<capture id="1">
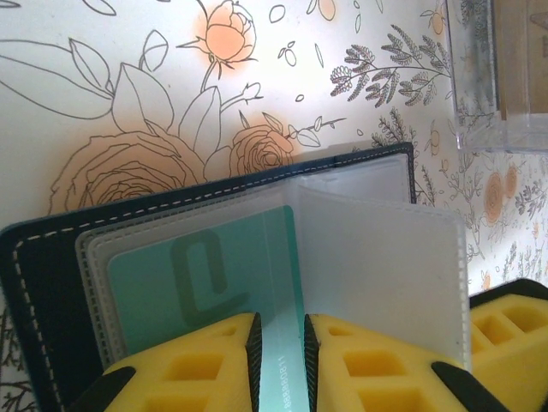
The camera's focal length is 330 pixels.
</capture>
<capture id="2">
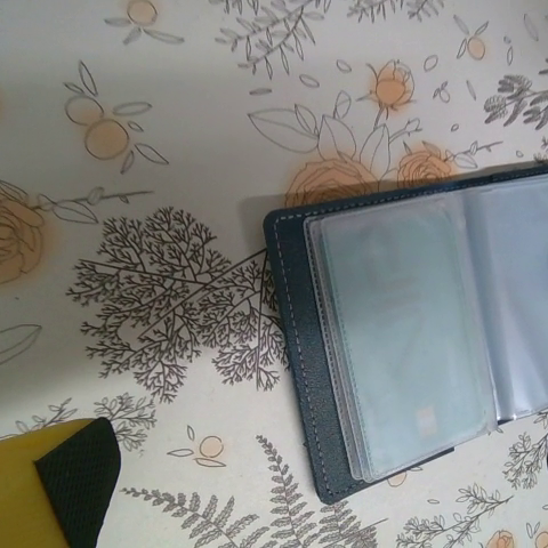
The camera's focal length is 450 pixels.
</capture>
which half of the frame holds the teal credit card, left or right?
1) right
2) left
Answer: 1) right
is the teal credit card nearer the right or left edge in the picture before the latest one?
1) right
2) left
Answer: 2) left
